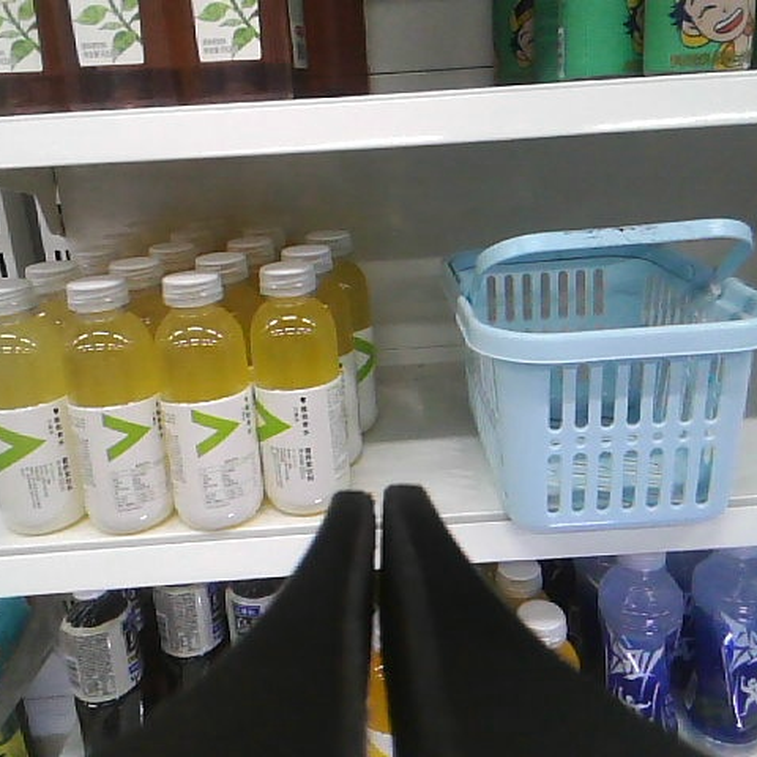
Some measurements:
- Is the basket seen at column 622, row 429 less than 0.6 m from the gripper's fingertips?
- yes
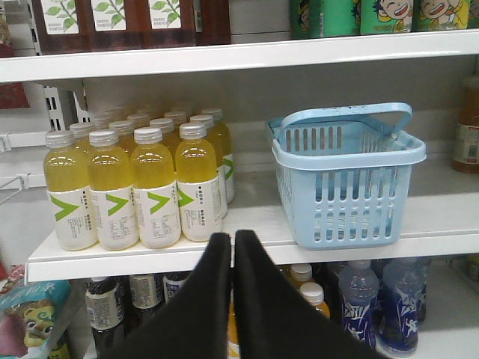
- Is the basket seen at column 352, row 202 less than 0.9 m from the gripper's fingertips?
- yes
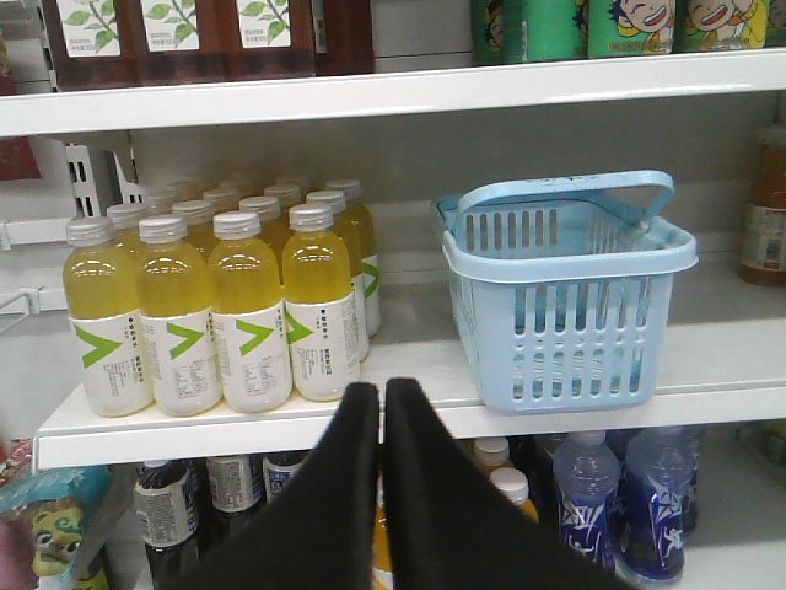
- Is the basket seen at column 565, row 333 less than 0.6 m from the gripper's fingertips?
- yes
